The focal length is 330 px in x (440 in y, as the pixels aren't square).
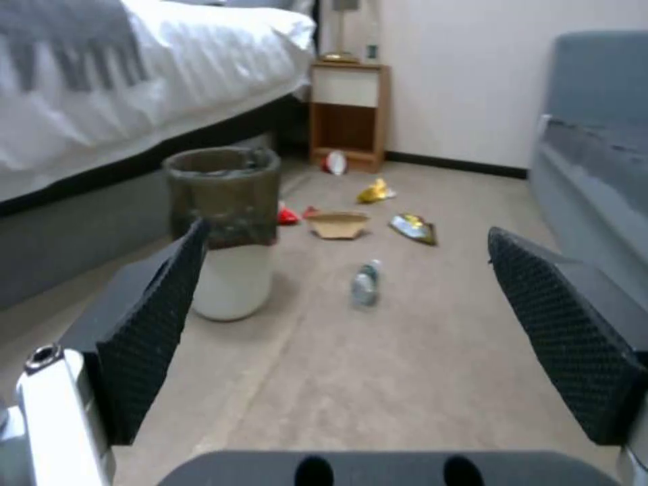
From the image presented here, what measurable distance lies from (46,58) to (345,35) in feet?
4.954

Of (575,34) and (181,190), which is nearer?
(181,190)

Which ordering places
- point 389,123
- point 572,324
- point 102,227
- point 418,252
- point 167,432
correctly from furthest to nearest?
point 389,123 → point 418,252 → point 102,227 → point 167,432 → point 572,324

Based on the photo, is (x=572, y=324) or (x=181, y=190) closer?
(x=572, y=324)

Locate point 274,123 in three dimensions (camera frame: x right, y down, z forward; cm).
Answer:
(-23.7, -42.0, 154.8)

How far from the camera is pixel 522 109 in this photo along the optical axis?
5.440 feet

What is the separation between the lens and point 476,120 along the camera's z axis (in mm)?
1747

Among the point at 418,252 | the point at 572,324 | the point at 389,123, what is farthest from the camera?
the point at 389,123

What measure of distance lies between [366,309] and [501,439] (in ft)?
1.136

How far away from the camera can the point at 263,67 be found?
130.3 cm

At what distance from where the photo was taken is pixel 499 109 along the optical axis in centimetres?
169.5

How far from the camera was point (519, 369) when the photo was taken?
0.632m

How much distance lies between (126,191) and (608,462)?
1124 millimetres

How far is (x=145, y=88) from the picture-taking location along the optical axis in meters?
0.825

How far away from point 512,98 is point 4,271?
2002 mm

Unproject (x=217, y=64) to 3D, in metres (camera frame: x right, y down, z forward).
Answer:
(-0.350, -0.437, 1.069)

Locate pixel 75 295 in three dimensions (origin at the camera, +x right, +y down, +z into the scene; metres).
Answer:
(-0.583, 0.095, 0.760)

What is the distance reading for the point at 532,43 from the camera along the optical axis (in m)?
1.562

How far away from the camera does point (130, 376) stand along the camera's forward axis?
0.247 ft

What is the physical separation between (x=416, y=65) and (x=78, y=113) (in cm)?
157.2

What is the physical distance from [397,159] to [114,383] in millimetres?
1990

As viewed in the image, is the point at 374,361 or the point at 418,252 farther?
the point at 418,252

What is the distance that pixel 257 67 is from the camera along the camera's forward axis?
1269 millimetres
